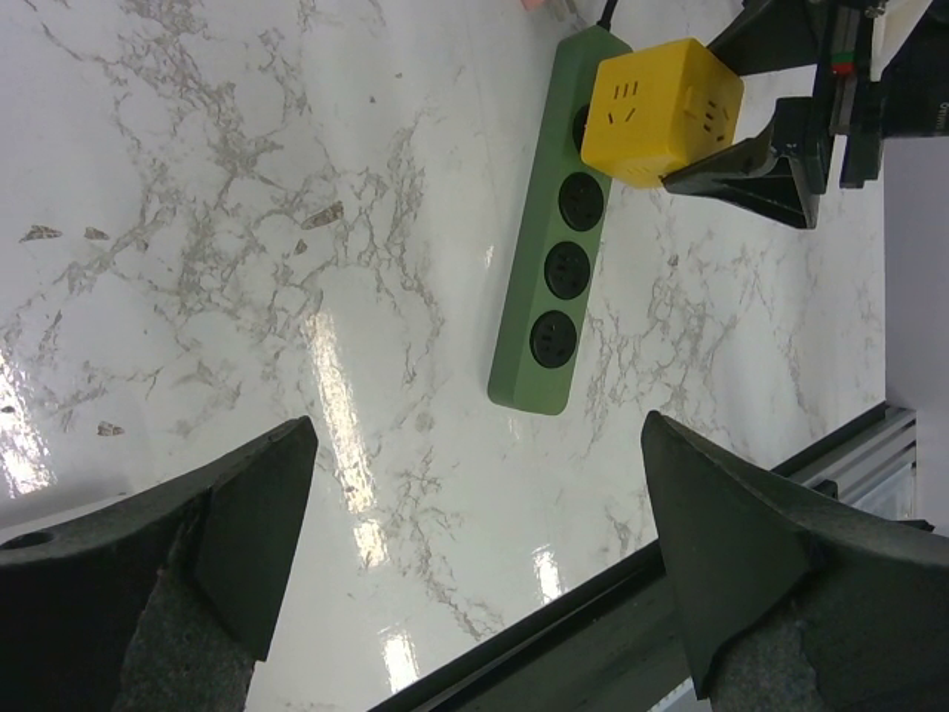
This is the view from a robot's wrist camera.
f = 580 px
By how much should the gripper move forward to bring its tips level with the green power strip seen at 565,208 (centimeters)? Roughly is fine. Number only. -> 22
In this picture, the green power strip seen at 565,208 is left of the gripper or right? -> right
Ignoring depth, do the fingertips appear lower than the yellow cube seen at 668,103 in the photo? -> yes
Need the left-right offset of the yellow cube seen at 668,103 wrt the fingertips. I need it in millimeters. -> right by 95
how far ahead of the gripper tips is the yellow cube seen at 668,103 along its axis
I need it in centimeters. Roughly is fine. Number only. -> 20
